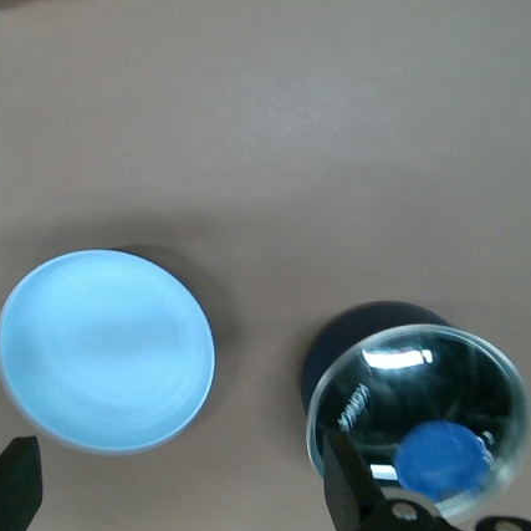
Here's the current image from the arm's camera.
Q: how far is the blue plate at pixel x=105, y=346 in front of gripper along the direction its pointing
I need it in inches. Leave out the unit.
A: 11.8
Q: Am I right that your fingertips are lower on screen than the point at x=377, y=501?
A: no
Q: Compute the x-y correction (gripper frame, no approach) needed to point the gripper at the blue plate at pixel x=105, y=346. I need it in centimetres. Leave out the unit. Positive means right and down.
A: [-9.3, 5.1]
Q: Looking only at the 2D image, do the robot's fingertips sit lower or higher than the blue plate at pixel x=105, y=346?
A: lower
